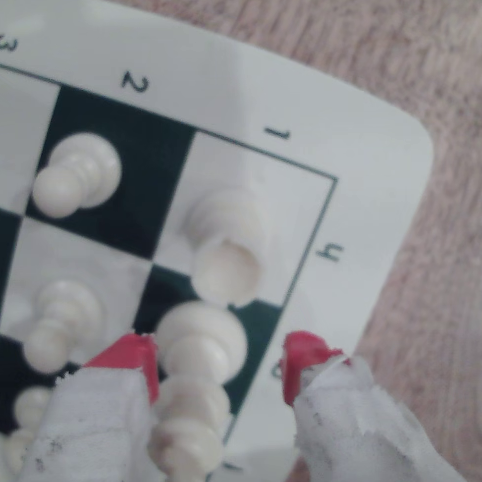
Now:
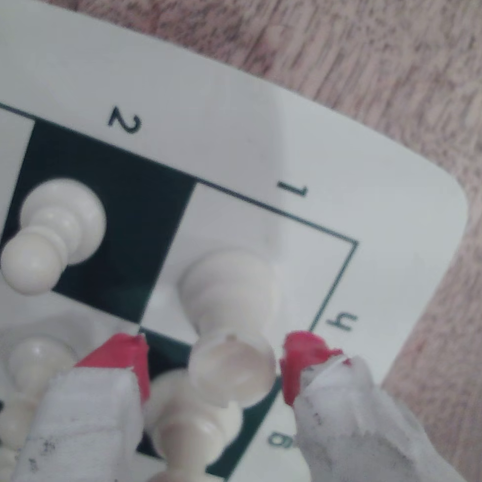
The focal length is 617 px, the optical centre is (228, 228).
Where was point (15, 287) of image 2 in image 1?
[43, 213]
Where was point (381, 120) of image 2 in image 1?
[349, 73]
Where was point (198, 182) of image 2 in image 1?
[198, 131]
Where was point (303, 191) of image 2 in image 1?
[287, 135]
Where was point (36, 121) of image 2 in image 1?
[61, 87]
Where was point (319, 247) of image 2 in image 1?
[304, 184]
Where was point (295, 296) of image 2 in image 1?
[286, 229]
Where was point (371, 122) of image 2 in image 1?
[340, 75]
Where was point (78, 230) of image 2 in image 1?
[98, 173]
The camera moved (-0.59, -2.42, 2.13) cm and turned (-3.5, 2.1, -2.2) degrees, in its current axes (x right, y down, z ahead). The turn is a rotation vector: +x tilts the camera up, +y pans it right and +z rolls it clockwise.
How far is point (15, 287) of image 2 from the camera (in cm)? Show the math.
Same point in image 1: (43, 213)
Lens distortion: too large to triangulate
Estimated depth ~ 10.5 cm
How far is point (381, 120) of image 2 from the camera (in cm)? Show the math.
Same point in image 1: (349, 73)
Lens distortion: too large to triangulate
Estimated depth ~ 12.5 cm
